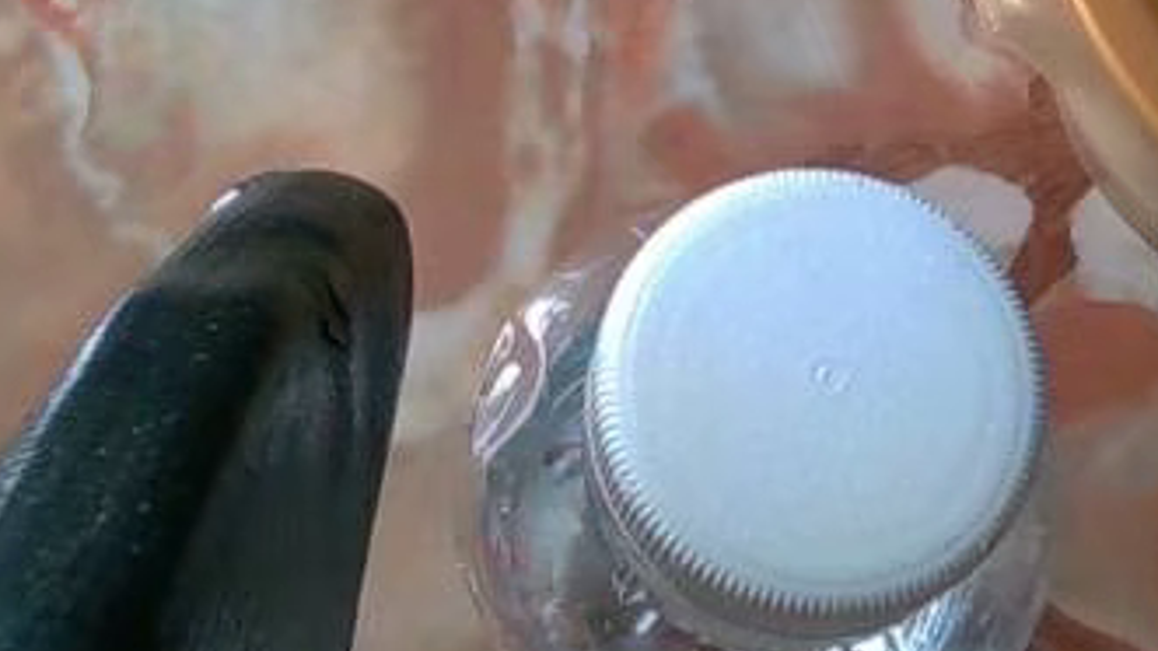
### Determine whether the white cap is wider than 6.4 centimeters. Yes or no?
No

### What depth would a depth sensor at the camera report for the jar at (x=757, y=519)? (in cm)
8.4 centimeters

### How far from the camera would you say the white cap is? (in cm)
8.6 centimeters

